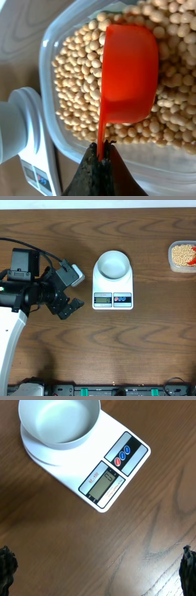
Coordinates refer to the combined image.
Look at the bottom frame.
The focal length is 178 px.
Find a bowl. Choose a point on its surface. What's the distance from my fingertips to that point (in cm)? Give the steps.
Where the fingertips would meet: pixel (97, 560), depth ≈ 9.5 cm
Bowl: pixel (60, 420), depth ≈ 29.4 cm
Ahead = object depth - fingertip depth = 29.4 - 9.5 = 19.9 cm
Right of the fingertips ≈ -6.5 cm
Down from the fingertips ≈ -16.4 cm
Total distance = sqrt(ahead^2 + right^2 + down^2) = sqrt(19.9^2 + (-6.5)^2 + (-16.4)^2) = 26.6 cm
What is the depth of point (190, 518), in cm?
32.2
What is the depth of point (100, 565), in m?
0.299
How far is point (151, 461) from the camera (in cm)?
33.9
